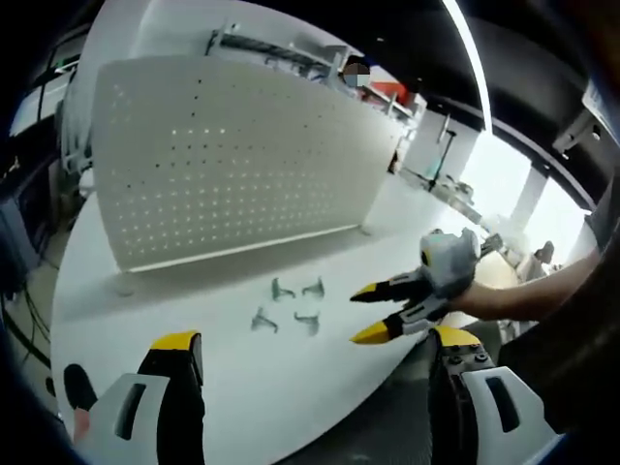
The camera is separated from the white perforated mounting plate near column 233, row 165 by 31.6 centimeters.
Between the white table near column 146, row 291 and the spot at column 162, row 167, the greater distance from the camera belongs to the white table near column 146, row 291.
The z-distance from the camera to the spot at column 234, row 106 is 25.1 centimeters.
